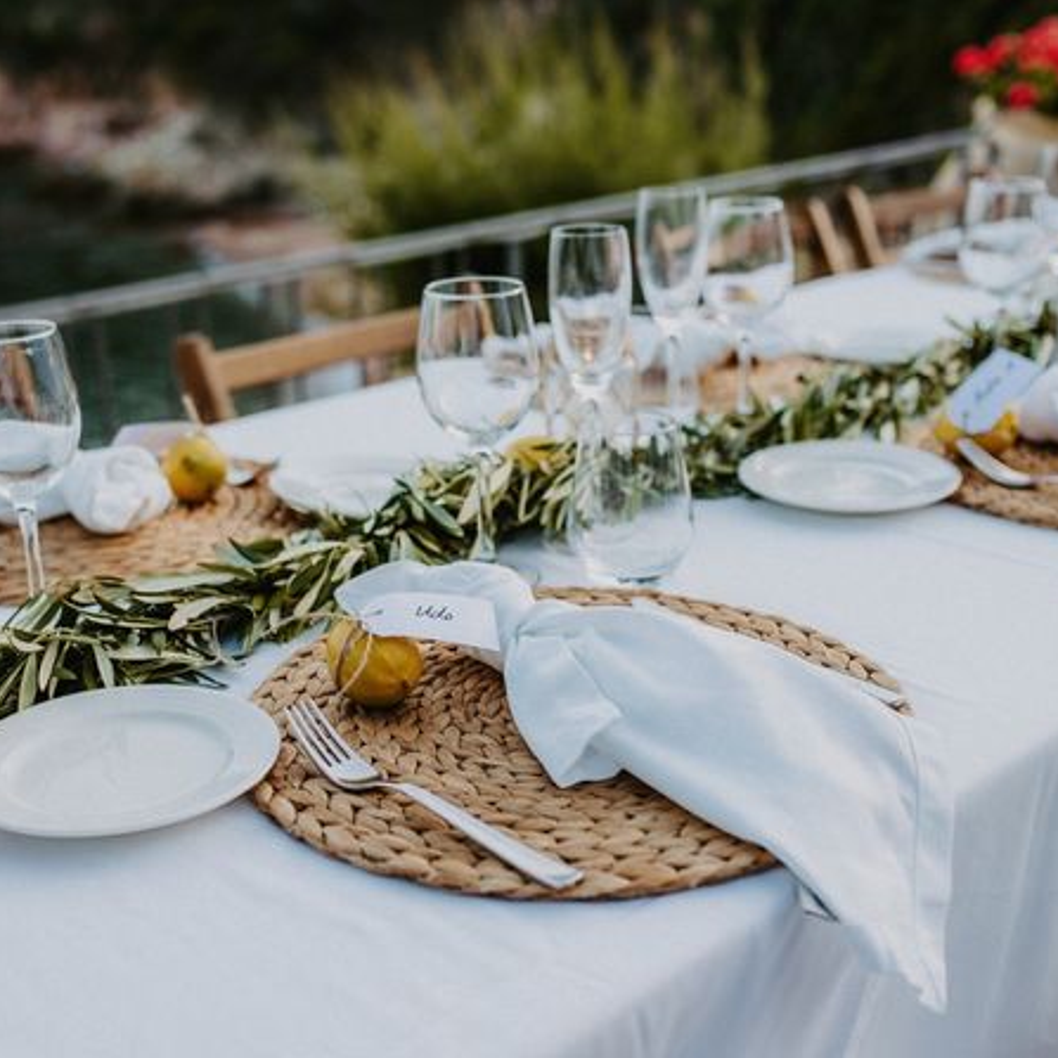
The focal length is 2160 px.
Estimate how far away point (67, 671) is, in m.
1.322
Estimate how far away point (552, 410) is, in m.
1.837
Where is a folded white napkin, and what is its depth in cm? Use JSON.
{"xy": [732, 746], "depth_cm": 117.9}
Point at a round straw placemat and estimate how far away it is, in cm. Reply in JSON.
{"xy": [510, 779], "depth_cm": 120.7}
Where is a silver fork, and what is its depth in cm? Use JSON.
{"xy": [372, 779], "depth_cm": 119.8}
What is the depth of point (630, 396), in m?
1.837
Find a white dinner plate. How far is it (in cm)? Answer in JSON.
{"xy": [114, 760], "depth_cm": 123.6}
